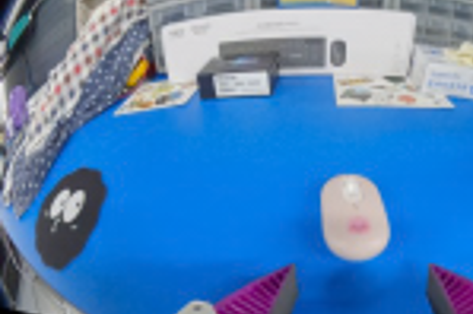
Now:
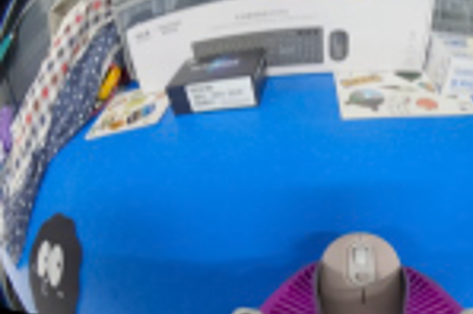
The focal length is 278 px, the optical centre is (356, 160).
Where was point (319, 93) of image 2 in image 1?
[321, 90]
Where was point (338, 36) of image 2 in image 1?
[337, 45]
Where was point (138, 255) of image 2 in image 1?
[164, 189]
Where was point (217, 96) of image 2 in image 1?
[238, 85]
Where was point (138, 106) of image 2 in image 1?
[165, 92]
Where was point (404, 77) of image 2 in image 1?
[391, 80]
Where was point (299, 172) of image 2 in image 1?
[302, 138]
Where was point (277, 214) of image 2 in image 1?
[283, 162]
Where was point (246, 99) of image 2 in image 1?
[262, 90]
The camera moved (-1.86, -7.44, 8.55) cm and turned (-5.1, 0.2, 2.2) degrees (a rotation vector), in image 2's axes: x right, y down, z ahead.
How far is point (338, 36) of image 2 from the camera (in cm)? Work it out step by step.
Match in image 1: (337, 45)
Lens distortion: too large to triangulate
Depth by eye ≈ 40.6 cm
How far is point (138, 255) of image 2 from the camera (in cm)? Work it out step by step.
Match in image 1: (164, 189)
Lens distortion: too large to triangulate
Depth by eye ≈ 19.7 cm
